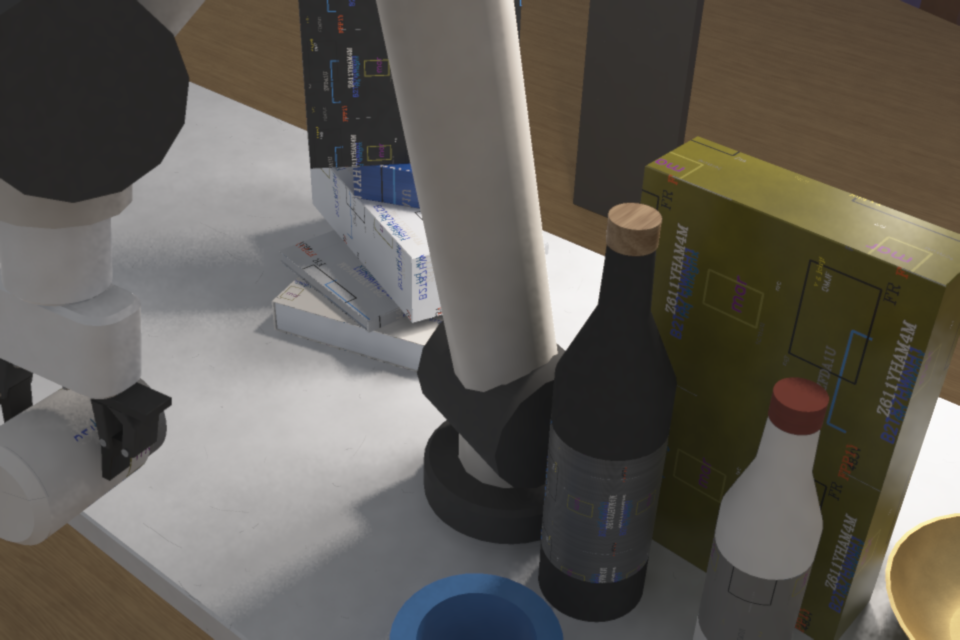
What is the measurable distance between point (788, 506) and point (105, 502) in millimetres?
512

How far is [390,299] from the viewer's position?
101.2 centimetres

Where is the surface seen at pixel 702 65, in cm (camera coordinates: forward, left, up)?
(363.1, -71.9, 82.3)

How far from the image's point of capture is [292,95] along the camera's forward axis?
11.026ft

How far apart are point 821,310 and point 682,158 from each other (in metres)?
0.130

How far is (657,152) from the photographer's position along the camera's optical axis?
2.622 m

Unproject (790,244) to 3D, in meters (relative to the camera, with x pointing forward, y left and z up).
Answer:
(0.646, -0.179, 0.043)

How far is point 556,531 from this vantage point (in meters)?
0.747

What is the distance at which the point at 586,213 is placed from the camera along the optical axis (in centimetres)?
282.8

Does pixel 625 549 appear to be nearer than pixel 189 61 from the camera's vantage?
Yes

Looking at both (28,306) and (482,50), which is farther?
(482,50)

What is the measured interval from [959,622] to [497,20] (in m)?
0.522

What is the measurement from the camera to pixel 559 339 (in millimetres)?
1046

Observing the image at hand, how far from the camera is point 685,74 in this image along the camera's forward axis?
248.1 centimetres

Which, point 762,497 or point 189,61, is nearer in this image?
point 762,497

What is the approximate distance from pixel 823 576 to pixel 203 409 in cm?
51.5

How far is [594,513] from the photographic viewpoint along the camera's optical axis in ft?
2.354
